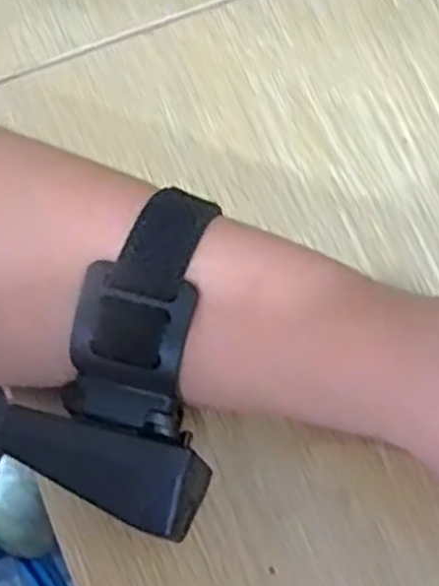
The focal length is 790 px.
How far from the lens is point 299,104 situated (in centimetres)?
34.1

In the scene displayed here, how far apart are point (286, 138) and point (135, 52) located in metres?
0.076

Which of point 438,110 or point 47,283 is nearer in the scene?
point 47,283

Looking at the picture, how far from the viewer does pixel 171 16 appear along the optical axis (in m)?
0.354

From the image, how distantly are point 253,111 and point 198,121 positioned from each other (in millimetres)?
23

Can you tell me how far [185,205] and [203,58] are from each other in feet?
0.361

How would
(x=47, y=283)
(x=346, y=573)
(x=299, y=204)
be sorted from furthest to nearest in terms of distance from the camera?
(x=299, y=204), (x=346, y=573), (x=47, y=283)

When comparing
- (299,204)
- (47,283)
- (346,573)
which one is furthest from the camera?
(299,204)

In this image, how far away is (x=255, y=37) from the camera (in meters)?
0.352

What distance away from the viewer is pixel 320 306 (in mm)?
229

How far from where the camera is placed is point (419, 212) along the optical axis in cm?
32.1

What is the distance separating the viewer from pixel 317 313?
0.229 meters

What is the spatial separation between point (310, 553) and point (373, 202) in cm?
14.1

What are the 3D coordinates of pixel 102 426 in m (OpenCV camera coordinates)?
(-0.039, 0.045, 0.258)

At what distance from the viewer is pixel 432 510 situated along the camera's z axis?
288mm

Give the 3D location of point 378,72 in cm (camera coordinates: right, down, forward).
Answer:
(6.7, -9.2, 34.5)

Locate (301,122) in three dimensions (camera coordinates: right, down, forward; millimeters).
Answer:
(34, -70, 338)

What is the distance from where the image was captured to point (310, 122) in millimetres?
338

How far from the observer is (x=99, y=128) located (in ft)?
1.111

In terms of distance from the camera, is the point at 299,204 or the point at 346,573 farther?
the point at 299,204

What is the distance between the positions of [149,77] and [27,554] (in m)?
0.580

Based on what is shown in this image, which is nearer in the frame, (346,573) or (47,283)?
(47,283)

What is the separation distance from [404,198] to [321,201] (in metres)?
0.033
